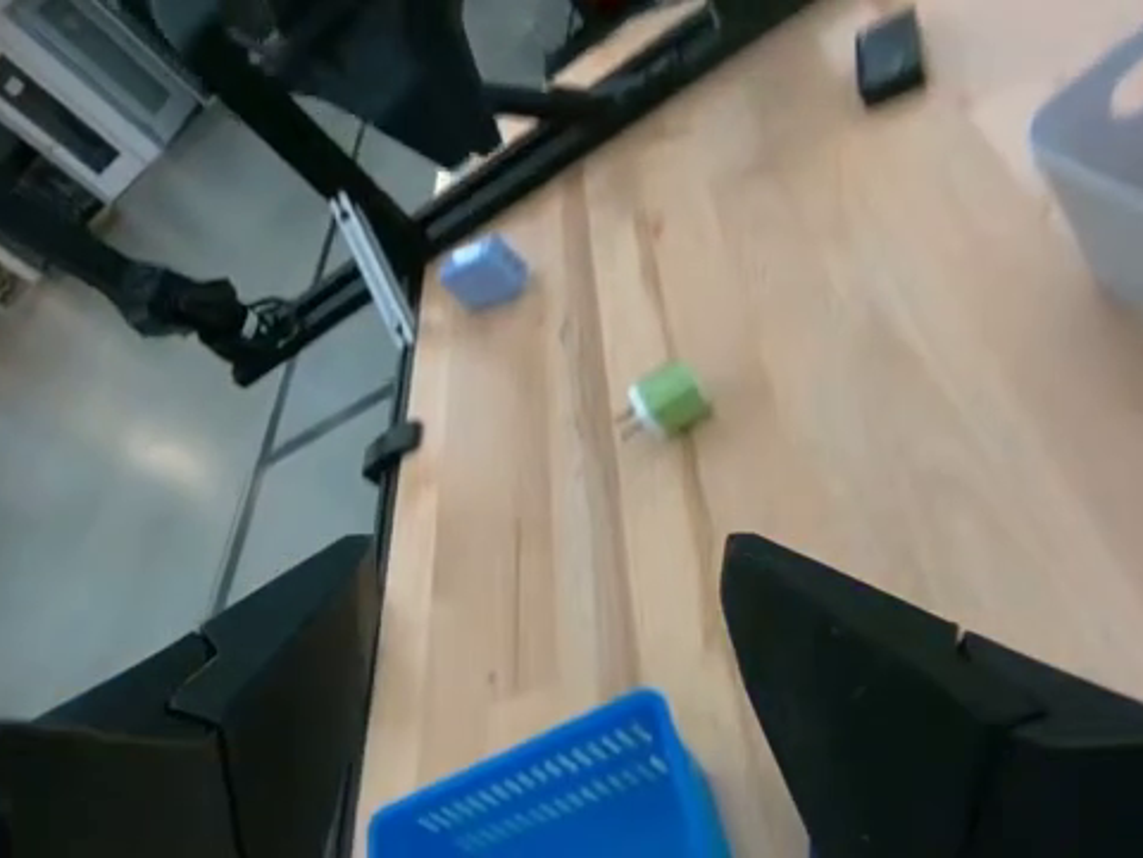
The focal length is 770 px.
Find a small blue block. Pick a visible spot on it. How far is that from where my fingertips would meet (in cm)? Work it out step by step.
Where the fingertips would meet: at (547, 567), depth ≈ 10.9 cm
Small blue block: at (486, 270), depth ≈ 61.1 cm
Forward = object depth - fingertip depth = 61.1 - 10.9 = 50.2 cm
Right of the fingertips ≈ 0.1 cm
Down from the fingertips ≈ -14.9 cm
Distance = √(forward² + right² + down²) = √(50.2² + 0.1² + (-14.9)²) = 52.4 cm
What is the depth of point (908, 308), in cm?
37.5
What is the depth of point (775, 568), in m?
0.091
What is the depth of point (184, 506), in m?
2.893
